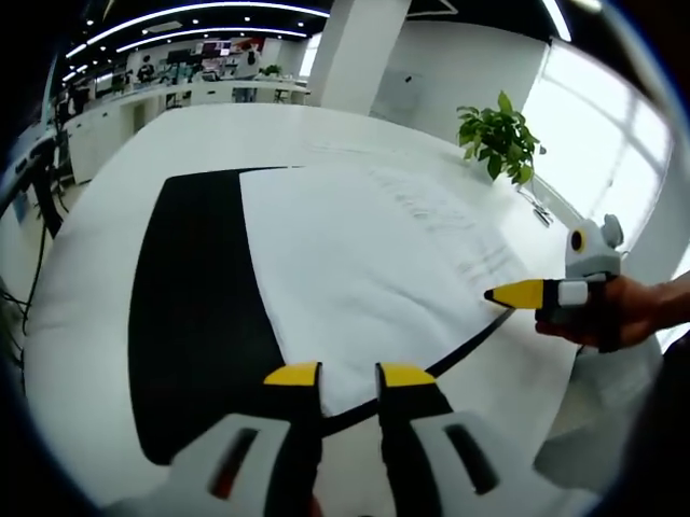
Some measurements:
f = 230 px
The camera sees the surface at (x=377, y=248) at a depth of 22 cm.
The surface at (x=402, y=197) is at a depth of 32 cm.
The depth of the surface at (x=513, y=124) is 58 cm.
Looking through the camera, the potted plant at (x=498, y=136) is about 62 cm away.
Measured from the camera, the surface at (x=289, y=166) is 32 cm away.
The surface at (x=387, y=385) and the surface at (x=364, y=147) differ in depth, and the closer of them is the surface at (x=387, y=385).
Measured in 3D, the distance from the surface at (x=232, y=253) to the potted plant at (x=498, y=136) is 92 cm.
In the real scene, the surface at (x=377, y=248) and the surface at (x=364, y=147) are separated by 39 cm, point to point.
